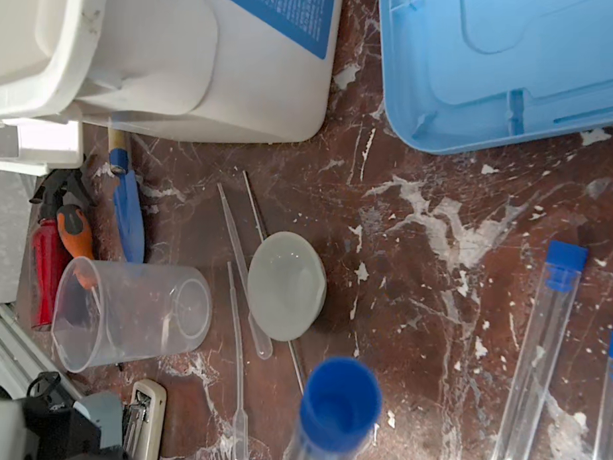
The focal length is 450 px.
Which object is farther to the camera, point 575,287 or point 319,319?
point 319,319

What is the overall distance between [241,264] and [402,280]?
141 millimetres

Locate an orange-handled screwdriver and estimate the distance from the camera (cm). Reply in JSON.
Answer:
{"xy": [75, 230], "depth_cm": 51.9}

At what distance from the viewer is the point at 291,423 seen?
310mm

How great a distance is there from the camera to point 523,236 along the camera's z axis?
0.218 metres

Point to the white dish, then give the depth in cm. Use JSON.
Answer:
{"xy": [287, 284], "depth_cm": 30.2}

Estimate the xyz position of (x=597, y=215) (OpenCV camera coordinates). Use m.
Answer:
(0.133, -0.006, 0.197)

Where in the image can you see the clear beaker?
(128, 313)

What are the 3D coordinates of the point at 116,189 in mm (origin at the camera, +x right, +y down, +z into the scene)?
(-203, -41, 496)

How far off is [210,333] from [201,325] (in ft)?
0.039

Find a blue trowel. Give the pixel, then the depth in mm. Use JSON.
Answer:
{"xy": [128, 211], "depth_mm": 470}

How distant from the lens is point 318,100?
295mm

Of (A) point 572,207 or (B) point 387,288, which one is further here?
(B) point 387,288

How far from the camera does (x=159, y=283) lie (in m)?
0.348

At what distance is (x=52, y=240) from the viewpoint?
0.531 m

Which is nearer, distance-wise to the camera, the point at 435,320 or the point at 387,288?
the point at 435,320

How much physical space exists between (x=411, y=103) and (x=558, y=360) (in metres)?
0.150

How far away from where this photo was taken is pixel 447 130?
0.809ft

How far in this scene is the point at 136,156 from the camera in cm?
48.6

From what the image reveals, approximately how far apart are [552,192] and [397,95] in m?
0.102

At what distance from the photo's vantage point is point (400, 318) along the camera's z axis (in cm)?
26.1
